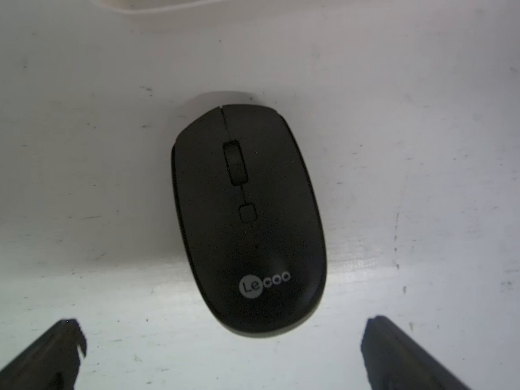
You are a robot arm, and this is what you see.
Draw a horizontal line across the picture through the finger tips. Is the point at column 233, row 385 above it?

No

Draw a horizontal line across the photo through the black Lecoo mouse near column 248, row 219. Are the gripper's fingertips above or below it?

Below

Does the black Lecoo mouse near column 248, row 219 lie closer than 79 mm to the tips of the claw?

Yes

